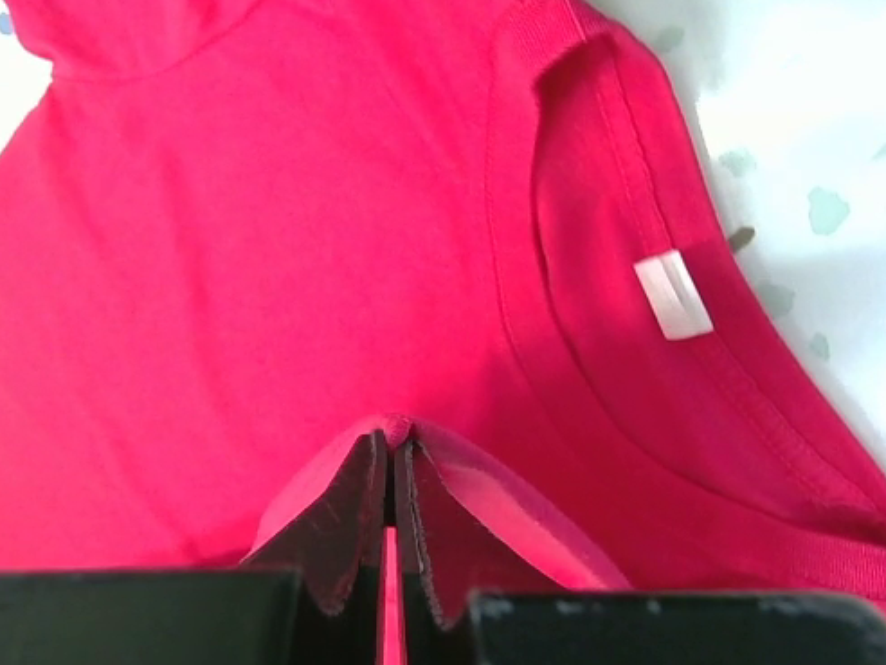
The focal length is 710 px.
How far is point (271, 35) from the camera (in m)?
0.274
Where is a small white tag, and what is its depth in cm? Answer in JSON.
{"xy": [669, 289], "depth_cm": 20.9}
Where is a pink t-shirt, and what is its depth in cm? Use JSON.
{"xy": [334, 175], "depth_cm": 27.8}
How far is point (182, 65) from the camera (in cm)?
29.7
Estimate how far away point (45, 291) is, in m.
0.387
